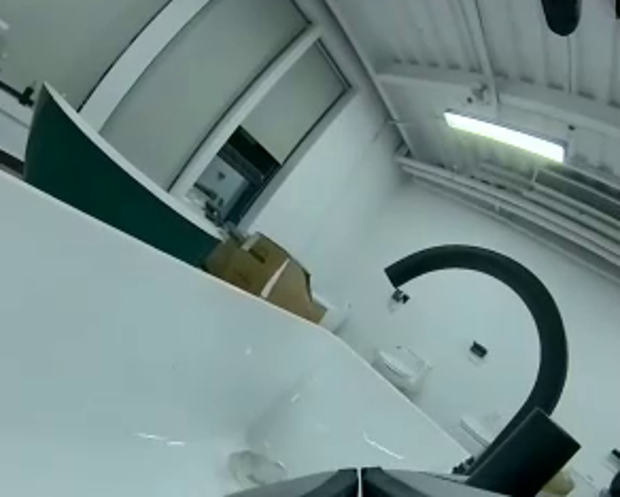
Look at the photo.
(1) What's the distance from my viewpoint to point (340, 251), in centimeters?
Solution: about 435.6 centimeters
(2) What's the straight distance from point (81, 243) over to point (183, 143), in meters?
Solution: about 2.615 meters
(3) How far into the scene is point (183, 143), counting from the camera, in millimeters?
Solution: about 2892 millimeters
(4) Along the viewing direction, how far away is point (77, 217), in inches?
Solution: about 21.6 inches
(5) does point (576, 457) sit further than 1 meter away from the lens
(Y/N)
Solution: Y
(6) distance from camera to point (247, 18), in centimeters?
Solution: about 268.2 centimeters
